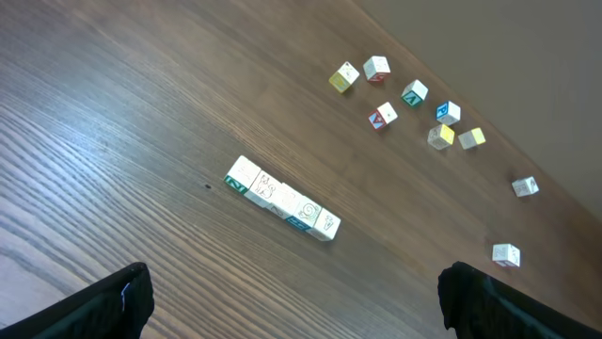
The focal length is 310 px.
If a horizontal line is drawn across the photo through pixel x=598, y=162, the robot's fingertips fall below it.
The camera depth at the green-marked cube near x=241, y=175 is 34.9 centimeters.
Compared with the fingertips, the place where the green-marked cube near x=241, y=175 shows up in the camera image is higher.
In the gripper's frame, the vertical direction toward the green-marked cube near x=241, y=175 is down.
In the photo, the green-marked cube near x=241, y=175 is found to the left of the gripper.
